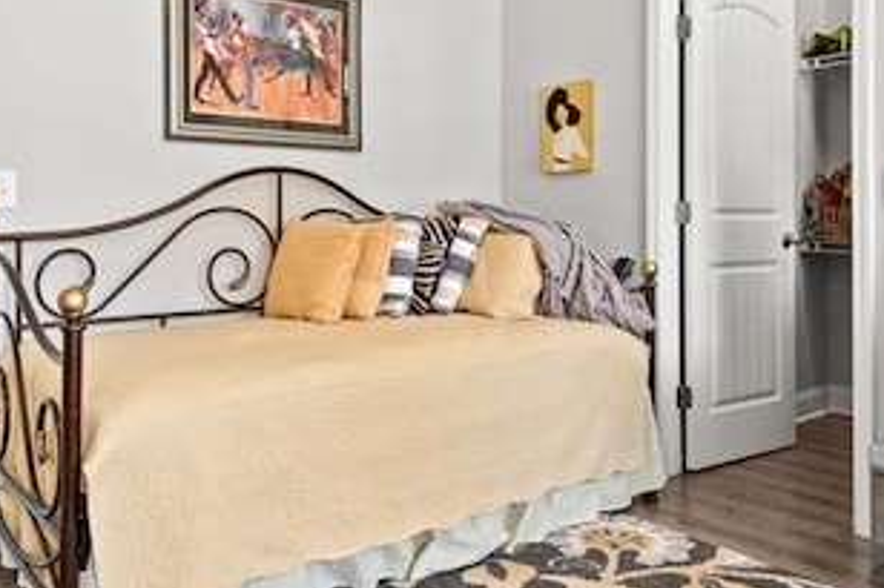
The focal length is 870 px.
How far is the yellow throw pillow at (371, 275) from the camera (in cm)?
305.5
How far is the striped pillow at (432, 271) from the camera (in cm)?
322.9
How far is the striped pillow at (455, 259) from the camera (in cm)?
321.7
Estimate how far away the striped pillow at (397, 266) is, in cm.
311.7
